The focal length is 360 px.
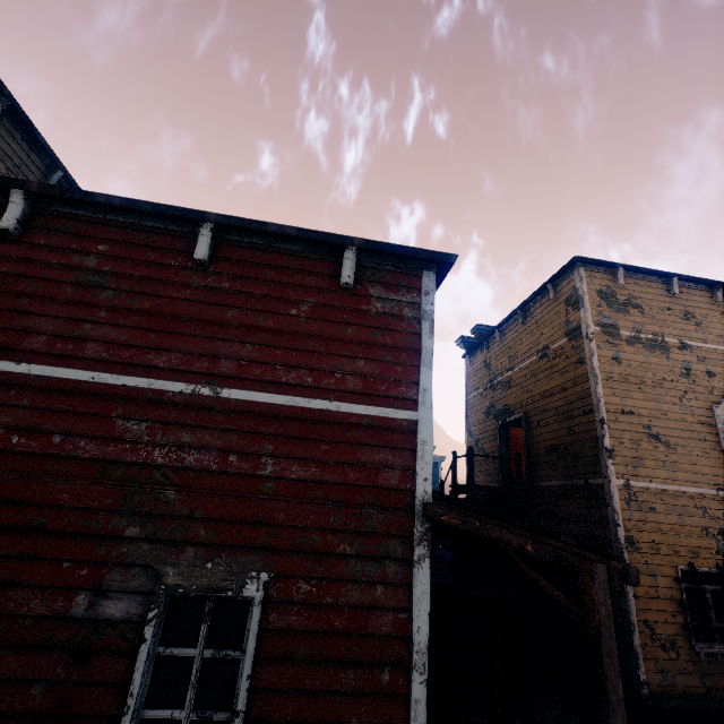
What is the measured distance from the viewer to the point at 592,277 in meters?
10.5

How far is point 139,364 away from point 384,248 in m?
3.13

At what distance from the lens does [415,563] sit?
360 centimetres

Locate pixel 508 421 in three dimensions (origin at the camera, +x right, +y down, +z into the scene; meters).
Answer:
(5.27, 2.14, 13.02)

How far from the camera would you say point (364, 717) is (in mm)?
3145

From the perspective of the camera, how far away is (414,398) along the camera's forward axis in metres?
4.20

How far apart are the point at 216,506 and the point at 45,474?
1.62 metres

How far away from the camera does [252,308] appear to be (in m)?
4.29

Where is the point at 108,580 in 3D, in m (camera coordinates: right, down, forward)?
(-2.25, 1.94, 3.21)

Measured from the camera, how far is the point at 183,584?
3264 mm

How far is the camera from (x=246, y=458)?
12.2ft

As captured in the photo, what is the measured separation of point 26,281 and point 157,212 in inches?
62.9

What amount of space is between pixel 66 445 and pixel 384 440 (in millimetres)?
3164

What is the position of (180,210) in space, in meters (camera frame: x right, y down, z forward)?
(-2.17, -1.81, 4.34)

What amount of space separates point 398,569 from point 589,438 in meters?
7.83

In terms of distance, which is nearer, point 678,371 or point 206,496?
point 206,496

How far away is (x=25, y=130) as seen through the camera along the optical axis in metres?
8.07

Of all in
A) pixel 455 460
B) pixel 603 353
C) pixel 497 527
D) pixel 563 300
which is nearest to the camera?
pixel 497 527

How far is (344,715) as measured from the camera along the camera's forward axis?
123 inches

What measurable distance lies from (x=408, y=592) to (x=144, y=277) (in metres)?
4.48

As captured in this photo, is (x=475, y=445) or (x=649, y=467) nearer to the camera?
(x=649, y=467)

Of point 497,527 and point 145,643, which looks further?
point 497,527

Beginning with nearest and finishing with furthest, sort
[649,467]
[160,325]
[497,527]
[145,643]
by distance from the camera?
[145,643] → [497,527] → [160,325] → [649,467]
